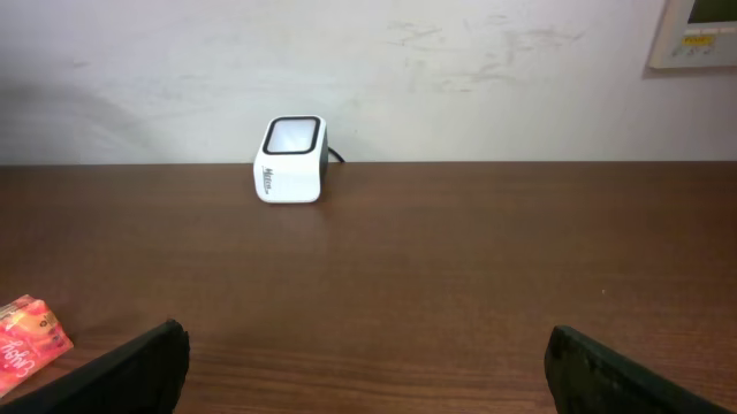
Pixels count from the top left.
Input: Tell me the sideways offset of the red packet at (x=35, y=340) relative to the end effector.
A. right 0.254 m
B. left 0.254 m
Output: B
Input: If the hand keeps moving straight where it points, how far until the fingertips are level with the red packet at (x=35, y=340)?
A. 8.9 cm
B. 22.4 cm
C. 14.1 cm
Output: C
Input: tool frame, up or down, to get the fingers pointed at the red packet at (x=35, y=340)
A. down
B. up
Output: A
